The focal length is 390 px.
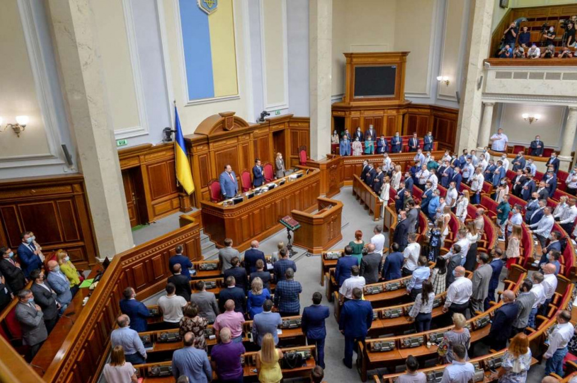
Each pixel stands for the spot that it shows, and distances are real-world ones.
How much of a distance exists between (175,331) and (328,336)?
99.6 inches

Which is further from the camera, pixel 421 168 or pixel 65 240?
pixel 421 168

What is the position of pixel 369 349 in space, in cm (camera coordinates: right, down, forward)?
(111, 218, 540)

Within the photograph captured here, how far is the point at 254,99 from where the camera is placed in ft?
44.4

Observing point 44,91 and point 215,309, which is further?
point 44,91

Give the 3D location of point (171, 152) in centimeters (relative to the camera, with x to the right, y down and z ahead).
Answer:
(-325, -110, 1087)

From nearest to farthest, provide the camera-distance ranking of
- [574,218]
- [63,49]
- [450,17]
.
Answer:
[63,49], [574,218], [450,17]

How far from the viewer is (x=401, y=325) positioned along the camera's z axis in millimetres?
6000

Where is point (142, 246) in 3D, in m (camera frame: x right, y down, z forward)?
(-2.95, 1.11, 7.93)

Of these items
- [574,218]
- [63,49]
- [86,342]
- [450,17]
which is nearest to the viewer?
[86,342]

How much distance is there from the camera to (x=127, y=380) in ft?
14.2

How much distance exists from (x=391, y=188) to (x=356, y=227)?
70.6 inches

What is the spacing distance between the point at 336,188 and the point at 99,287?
927 centimetres

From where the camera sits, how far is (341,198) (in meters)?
13.7

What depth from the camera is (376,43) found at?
18.0 metres

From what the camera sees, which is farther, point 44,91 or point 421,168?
point 421,168

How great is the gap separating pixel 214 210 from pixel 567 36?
15378 millimetres

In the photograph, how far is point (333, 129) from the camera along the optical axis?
58.5 feet

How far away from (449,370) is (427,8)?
54.3 ft

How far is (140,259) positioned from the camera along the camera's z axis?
7.93 meters

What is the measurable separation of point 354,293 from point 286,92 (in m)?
10.6

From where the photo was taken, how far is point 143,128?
1019 cm

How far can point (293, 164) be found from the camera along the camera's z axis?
1545 cm
